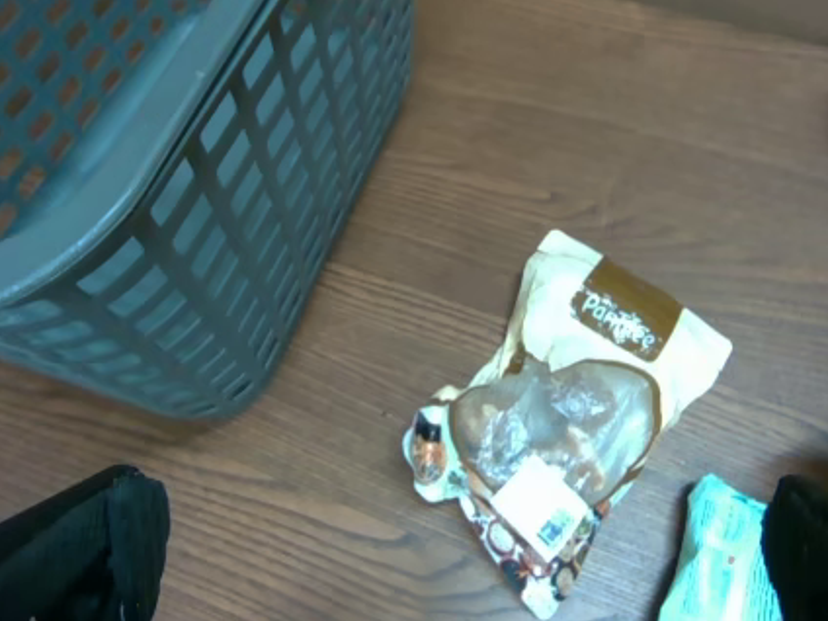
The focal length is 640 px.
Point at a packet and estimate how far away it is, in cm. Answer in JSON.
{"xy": [528, 444], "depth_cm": 38.7}
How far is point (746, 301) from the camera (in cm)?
47.4
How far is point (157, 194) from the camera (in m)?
0.22
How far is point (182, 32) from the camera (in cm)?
58.7
